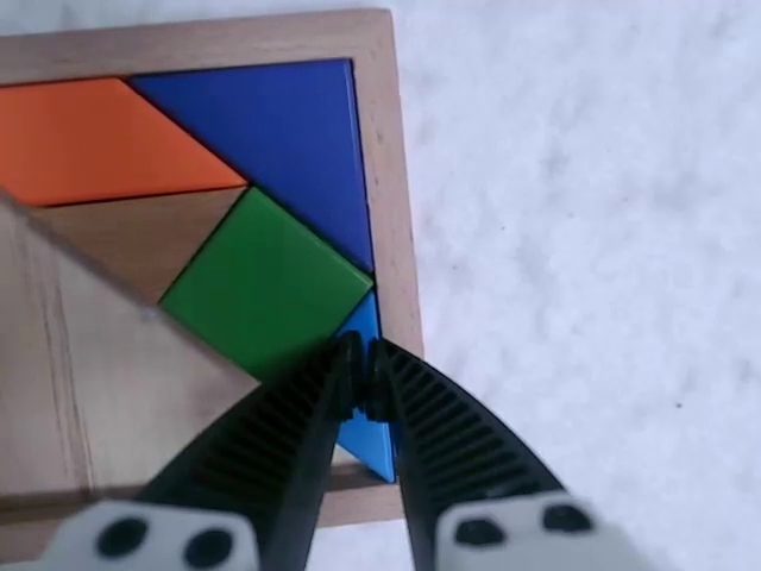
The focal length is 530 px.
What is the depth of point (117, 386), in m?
0.136
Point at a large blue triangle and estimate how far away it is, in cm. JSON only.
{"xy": [281, 132], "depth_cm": 12.5}
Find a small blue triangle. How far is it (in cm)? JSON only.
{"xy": [371, 444], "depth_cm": 13.7}
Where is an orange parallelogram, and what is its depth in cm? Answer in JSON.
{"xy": [95, 136], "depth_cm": 12.3}
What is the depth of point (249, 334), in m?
0.130
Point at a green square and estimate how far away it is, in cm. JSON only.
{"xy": [269, 287], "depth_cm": 12.9}
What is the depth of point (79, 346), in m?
0.135
